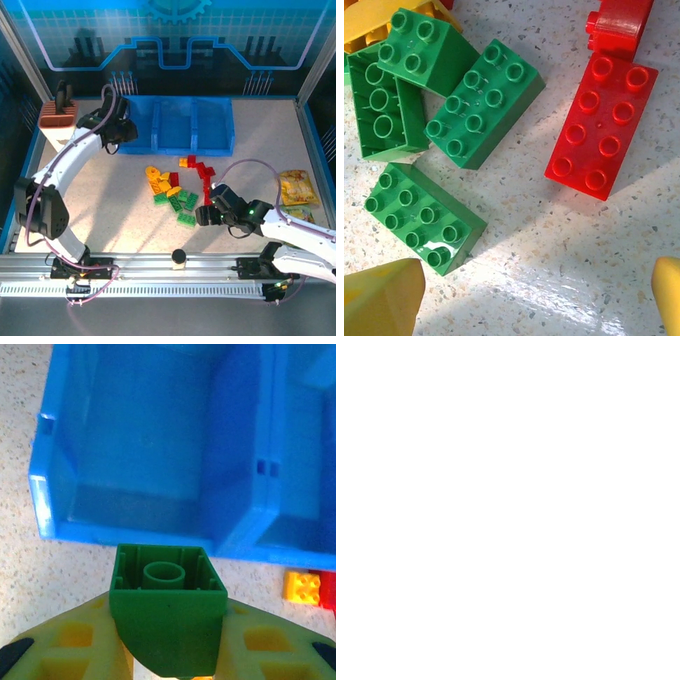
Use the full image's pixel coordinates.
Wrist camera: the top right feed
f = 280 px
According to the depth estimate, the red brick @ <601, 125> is 12.4 centimetres from the camera.
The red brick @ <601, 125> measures 3.1 centimetres across.
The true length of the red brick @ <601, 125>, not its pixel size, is 6.1 centimetres.
